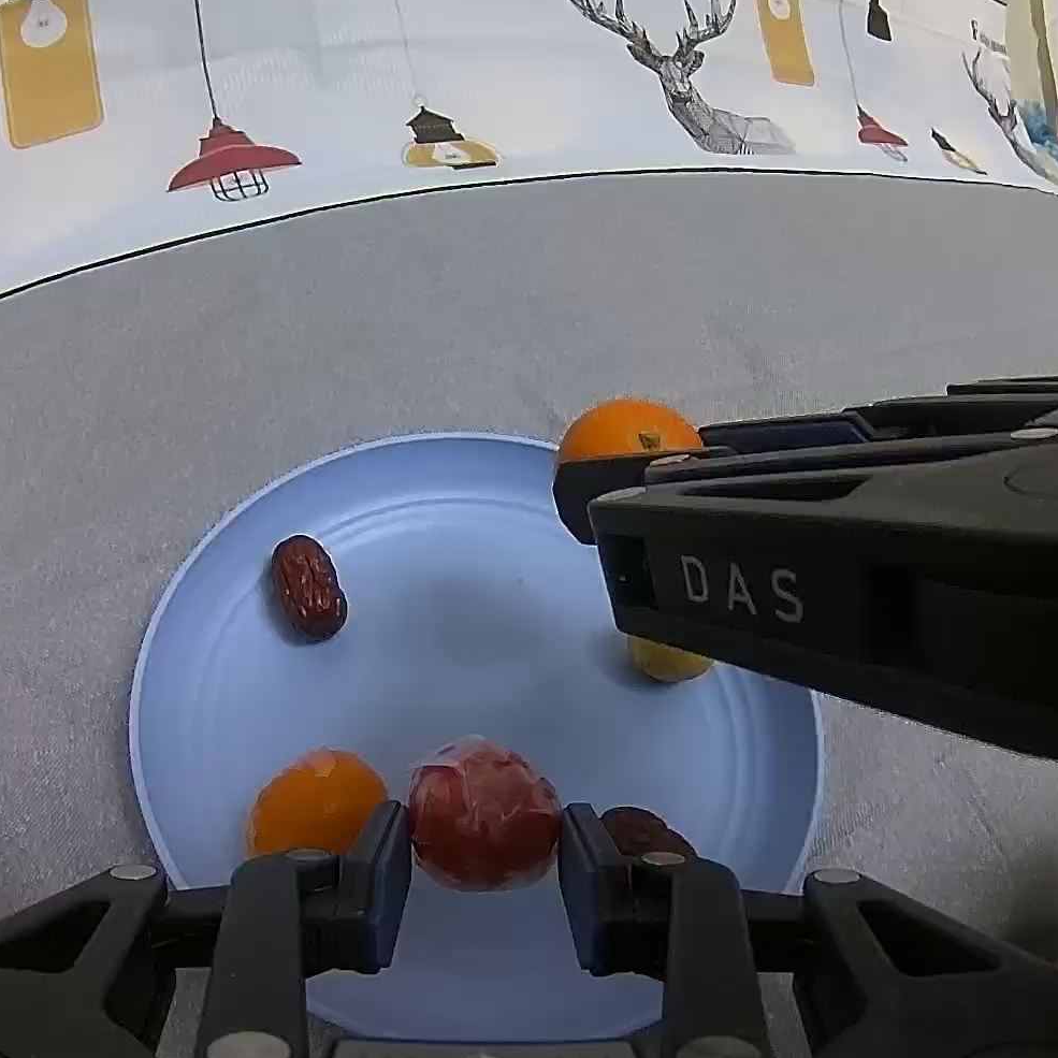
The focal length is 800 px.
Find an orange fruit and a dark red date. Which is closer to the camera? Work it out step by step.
Orange fruit: pixel (315, 805), depth ≈ 19.2 cm
Dark red date: pixel (309, 590), depth ≈ 24.2 cm
Compare the depths: 19.2 < 24.2
Answer: orange fruit
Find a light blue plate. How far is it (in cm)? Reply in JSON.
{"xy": [213, 598], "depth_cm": 23.9}
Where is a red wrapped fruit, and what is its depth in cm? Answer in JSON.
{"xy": [483, 810], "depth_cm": 14.6}
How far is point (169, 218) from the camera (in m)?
0.383
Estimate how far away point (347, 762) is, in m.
0.201
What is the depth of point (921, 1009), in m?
0.062
